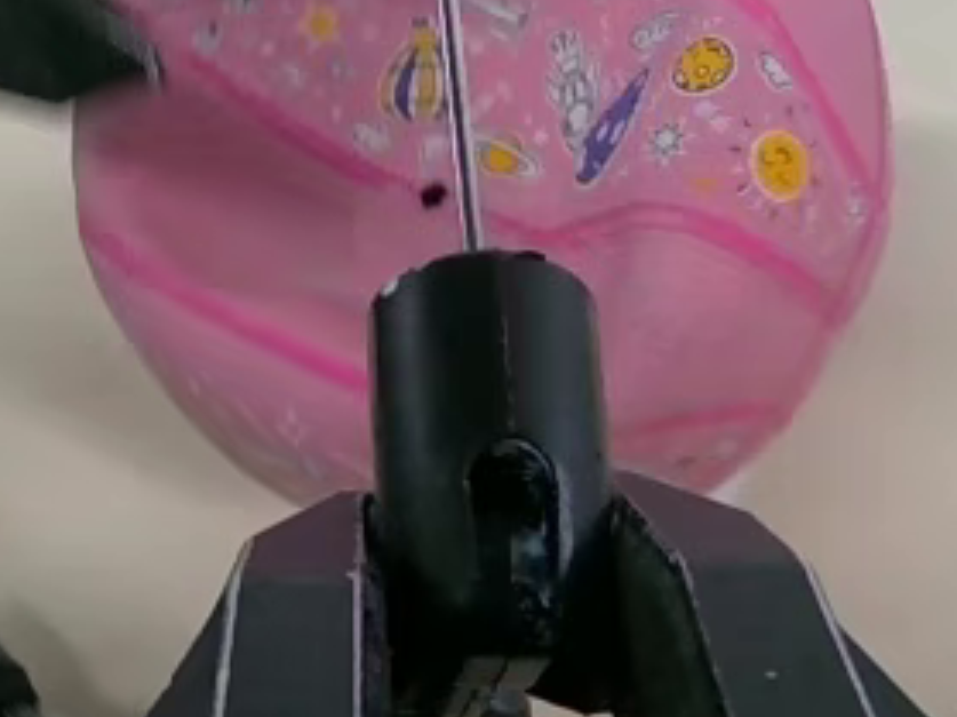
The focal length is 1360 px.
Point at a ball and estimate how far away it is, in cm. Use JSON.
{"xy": [670, 39], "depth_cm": 24.1}
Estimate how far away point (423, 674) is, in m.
0.093
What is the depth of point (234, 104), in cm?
29.3
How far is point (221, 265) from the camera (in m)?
0.273
